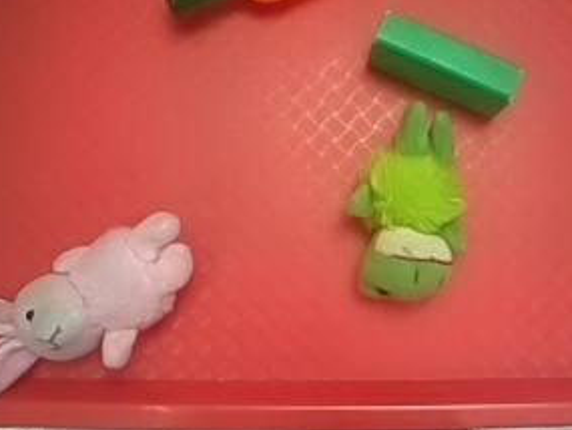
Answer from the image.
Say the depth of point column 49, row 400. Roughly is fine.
Estimated at 10 inches.
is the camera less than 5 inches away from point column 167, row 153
No
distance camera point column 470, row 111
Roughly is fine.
Close to 11 inches.
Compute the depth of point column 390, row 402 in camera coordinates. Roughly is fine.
The camera is 10 inches from point column 390, row 402.
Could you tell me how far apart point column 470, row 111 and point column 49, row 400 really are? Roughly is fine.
They're about 8 inches apart.
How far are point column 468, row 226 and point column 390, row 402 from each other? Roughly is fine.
Just about 3 inches.
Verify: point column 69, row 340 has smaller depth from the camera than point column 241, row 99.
Yes
